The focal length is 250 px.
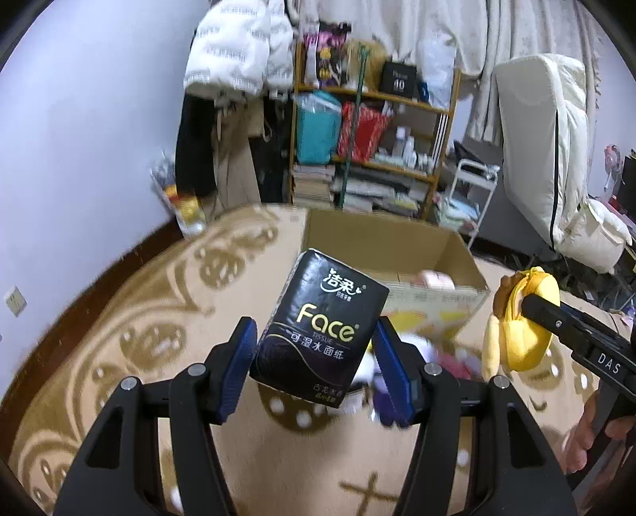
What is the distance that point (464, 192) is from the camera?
3.418 feet

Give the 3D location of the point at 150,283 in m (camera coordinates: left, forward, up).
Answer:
(0.291, 0.365, -0.044)

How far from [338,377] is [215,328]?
0.844 ft

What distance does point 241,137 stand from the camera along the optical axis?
3.138 feet

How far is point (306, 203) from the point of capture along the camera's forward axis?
118.0 cm

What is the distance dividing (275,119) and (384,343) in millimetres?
1255

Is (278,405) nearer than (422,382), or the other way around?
(422,382)

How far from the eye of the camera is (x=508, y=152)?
30.25 inches

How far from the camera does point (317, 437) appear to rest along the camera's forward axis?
0.692 ft

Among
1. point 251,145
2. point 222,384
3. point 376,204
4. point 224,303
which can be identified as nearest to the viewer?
point 222,384

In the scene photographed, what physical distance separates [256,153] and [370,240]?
0.938 m

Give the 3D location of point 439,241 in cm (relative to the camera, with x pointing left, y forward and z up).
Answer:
(-20.5, 36.7, 3.0)

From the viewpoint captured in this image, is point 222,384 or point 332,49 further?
point 332,49

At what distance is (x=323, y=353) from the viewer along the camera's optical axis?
0.320 ft

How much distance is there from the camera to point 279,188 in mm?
1189

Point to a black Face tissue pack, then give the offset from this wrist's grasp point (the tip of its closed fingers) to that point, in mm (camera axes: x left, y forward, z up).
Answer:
[322,332], offset (-3, -31, 4)

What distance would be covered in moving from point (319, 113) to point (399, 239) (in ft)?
2.462

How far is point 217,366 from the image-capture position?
0.074m
